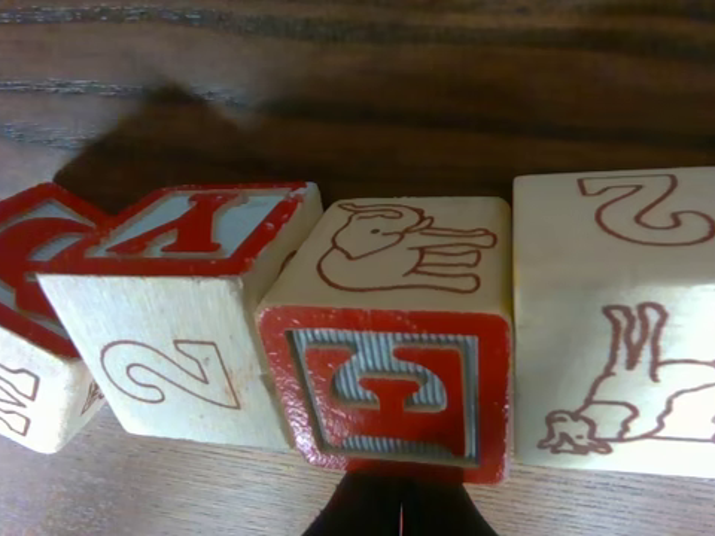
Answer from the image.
Relative to the surface at (273, 90), the surface at (43, 499) is further back by ten centimetres.
Relative to the surface at (678, 496), the surface at (128, 511) is further back by seven centimetres.
Measured in 3D, the distance from the surface at (435, 115) to the surface at (128, 511) is sixteen centimetres.
The surface at (435, 115) appears at a camera distance of seven centimetres.
